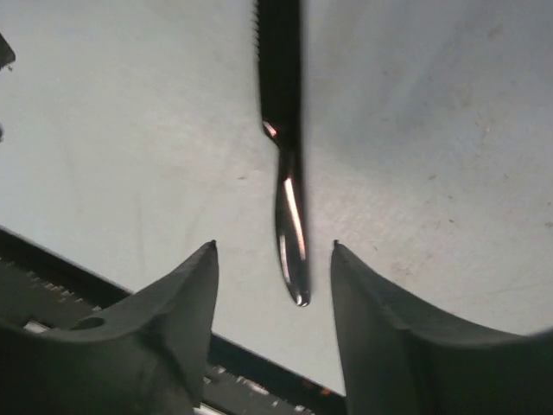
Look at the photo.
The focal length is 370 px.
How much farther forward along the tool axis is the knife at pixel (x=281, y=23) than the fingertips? 3 inches forward.
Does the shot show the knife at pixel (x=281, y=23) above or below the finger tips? Above.
